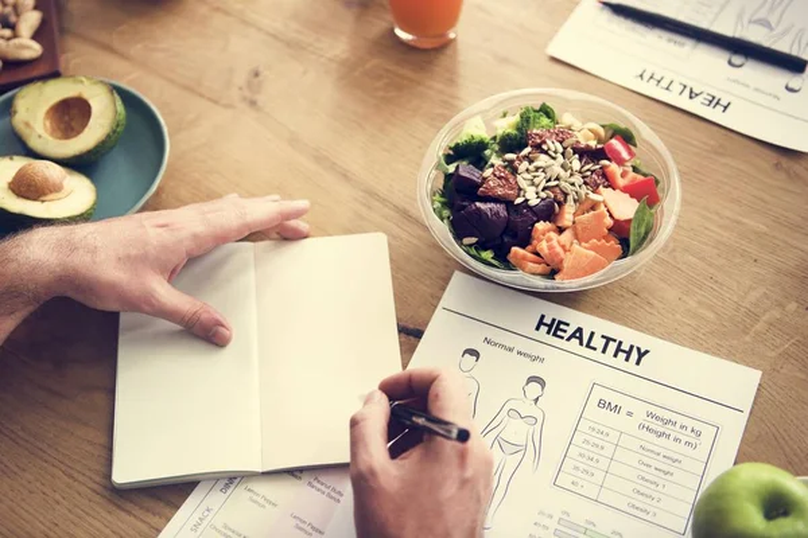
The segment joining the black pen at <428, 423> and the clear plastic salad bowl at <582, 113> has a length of 287 millimetres.
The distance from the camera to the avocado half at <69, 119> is 829 millimetres.
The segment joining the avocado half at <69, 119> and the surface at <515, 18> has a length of 353 millimetres.
